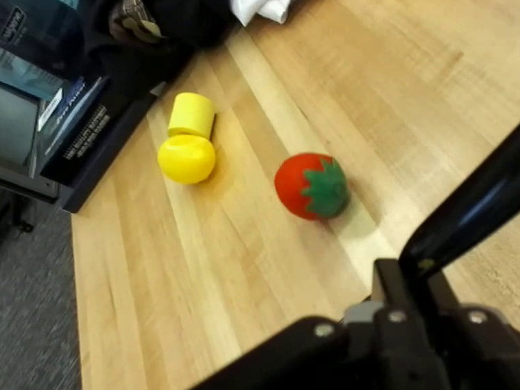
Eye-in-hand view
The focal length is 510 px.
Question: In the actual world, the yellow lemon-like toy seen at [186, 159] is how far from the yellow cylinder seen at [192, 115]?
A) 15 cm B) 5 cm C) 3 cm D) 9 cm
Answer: B

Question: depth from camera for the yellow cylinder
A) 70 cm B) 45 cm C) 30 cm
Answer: B

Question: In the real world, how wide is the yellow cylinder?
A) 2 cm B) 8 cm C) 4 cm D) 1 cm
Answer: C

